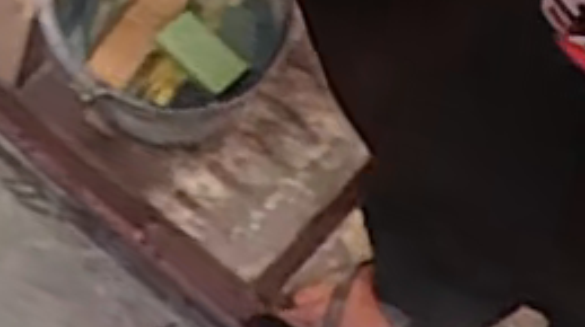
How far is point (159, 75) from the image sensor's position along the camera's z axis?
1.454m

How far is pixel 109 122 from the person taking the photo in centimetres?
149.6

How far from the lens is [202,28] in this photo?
1480 mm

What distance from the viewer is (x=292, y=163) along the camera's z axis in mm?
1539

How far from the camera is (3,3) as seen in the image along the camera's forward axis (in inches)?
74.71

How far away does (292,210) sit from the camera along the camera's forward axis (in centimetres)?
151.0

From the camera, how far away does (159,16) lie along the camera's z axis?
148.0 cm

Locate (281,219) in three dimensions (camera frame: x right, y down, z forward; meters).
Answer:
(-0.013, 0.065, 1.508)

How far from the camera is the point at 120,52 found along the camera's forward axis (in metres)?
1.459

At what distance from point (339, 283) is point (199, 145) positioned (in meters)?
0.249

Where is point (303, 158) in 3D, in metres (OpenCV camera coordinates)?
(0.013, -0.005, 1.538)

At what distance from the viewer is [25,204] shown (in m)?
0.779

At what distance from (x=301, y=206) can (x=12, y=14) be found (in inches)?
25.26

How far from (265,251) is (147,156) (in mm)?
175

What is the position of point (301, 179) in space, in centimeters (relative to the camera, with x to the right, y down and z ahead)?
(1.0, 1.8, 152.6)
